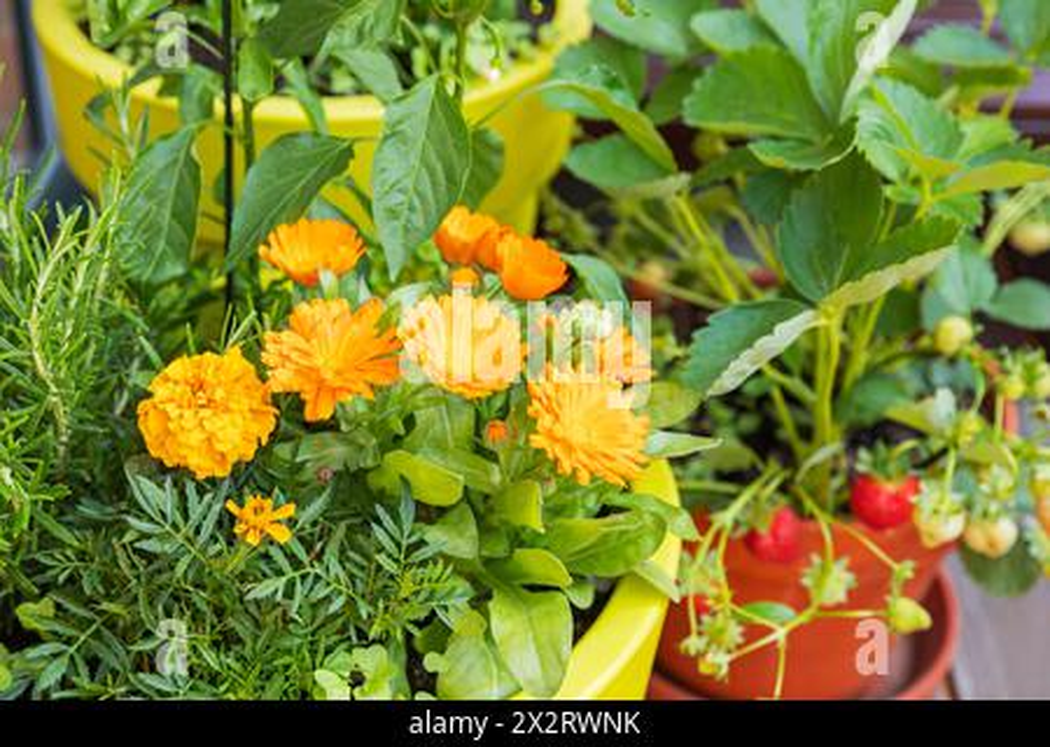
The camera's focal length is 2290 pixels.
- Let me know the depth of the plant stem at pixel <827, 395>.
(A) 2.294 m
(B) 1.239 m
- (B)
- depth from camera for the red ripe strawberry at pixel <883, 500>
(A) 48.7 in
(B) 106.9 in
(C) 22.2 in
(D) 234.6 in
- (A)
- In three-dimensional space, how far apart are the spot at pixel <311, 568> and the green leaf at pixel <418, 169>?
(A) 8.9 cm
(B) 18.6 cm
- (B)
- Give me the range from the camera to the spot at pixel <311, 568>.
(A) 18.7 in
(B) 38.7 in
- (B)
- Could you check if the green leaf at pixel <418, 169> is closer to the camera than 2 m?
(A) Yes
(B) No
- (A)
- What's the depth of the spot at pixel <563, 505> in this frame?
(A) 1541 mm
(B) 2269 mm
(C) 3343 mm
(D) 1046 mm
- (D)
